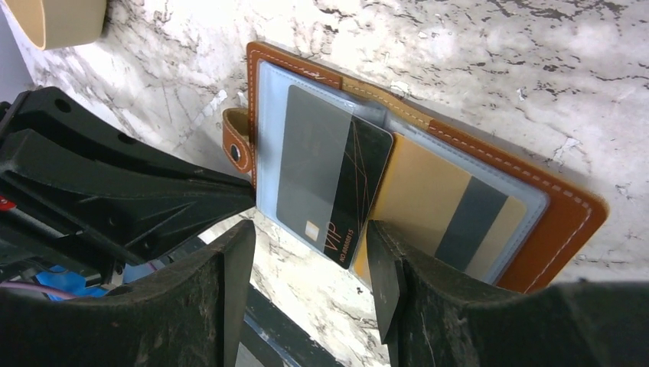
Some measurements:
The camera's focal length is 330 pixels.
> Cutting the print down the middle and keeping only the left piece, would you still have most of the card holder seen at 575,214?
no
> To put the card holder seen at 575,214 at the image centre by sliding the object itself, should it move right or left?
left
